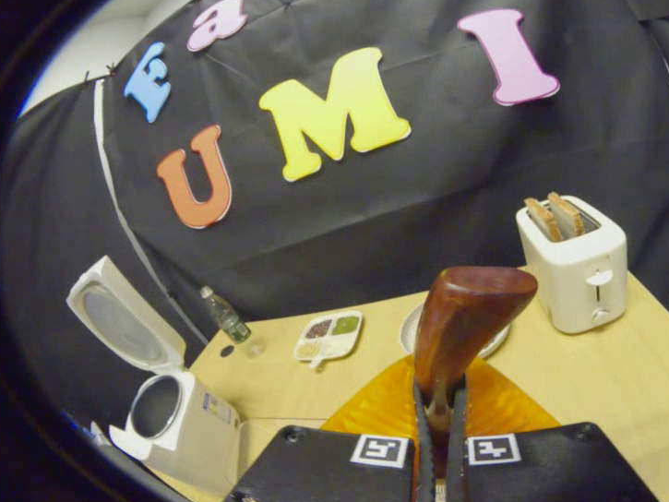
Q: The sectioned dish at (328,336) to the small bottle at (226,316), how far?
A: approx 258 mm
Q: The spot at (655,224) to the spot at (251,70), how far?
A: approx 1276 mm
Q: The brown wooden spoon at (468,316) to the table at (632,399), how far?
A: approx 356 mm
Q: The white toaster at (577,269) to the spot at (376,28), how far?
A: approx 780 mm
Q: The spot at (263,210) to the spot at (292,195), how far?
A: approx 111 mm
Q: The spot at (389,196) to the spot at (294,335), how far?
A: approx 464 mm
